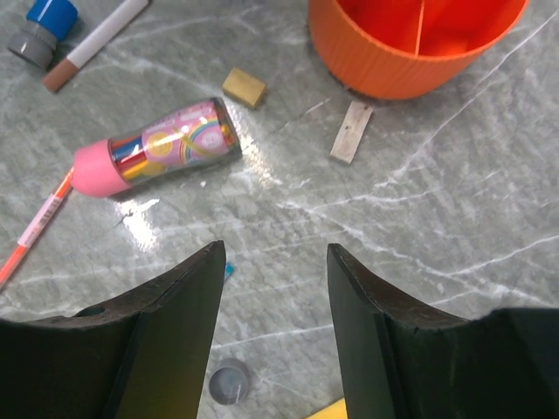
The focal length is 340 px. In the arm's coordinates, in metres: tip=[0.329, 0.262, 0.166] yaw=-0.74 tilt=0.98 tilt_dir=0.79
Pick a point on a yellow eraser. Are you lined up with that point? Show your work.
Yellow eraser: at (241, 86)
Going straight down, the gripper lands at: (270, 246)
Gap right in the image ~ -0.026 m
Gap up in the image ~ 0.137 m
Image right, in the arm's axes = (cos(yaw), sin(yaw)) = (cos(-0.74), sin(-0.74)) = (0.738, -0.674)
Image up, in the arm's axes = (-sin(yaw), cos(yaw)) = (0.674, 0.738)
Move = gap right * image right + gap up * image up = -0.026 * (0.738, -0.674) + 0.137 * (0.674, 0.738) = (0.073, 0.119) m
New position = tip + move = (0.329, 0.262) + (0.073, 0.119) = (0.402, 0.381) m
Distance to move = sqrt(0.073**2 + 0.119**2) = 0.140 m
Lined up (within 0.02 m)? 0.140 >= 0.02, so no
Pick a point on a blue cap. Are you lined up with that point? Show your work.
Blue cap: at (55, 15)
Going straight down, the gripper lands at: (270, 246)
Gap right in the image ~ -0.179 m
Gap up in the image ~ 0.189 m
Image right, in the arm's axes = (cos(yaw), sin(yaw)) = (cos(-0.74), sin(-0.74)) = (0.738, -0.674)
Image up, in the arm's axes = (-sin(yaw), cos(yaw)) = (0.674, 0.738)
Move = gap right * image right + gap up * image up = -0.179 * (0.738, -0.674) + 0.189 * (0.674, 0.738) = (-0.005, 0.260) m
New position = tip + move = (0.329, 0.262) + (-0.005, 0.260) = (0.324, 0.522) m
Distance to move = sqrt((-0.005)**2 + 0.260**2) = 0.260 m
Lined up (within 0.02 m)? 0.260 >= 0.02, so no
